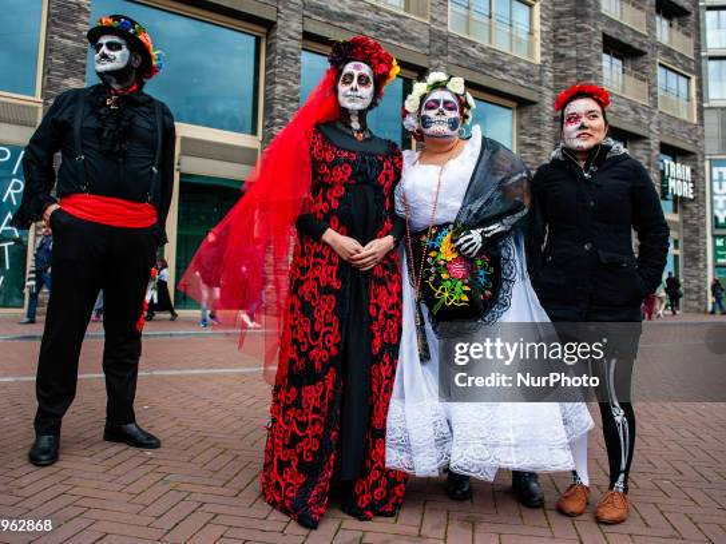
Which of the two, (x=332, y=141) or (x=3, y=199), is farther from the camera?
(x=3, y=199)

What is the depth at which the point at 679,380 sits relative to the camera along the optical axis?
7.08 metres

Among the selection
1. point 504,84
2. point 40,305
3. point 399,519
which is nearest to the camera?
point 399,519

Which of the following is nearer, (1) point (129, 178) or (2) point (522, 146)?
(1) point (129, 178)

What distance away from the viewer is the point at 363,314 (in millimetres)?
2736

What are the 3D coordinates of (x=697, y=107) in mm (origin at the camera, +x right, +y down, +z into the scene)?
(16331, -8032, 26847)

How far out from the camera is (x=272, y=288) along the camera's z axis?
2.97 metres

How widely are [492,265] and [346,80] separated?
122 centimetres

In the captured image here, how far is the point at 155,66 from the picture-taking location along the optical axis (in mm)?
3638

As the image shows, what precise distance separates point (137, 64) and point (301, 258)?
1831mm

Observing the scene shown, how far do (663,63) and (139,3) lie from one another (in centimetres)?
2294

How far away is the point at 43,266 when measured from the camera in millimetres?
10609

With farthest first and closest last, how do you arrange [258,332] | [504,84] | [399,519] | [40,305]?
[504,84]
[40,305]
[258,332]
[399,519]

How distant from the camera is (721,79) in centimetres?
3113

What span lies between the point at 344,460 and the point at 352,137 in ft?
5.32

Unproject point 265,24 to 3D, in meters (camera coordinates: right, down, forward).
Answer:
(-2.56, -6.48, 14.44)

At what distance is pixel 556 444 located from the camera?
2522 millimetres

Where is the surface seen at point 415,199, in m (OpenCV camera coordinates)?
(0.27, -0.38, 2.89)

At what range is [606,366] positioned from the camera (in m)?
2.70

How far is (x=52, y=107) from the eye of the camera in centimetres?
338

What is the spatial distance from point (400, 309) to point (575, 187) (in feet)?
3.54

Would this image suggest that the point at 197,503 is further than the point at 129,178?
No

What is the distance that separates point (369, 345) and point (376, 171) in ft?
2.89
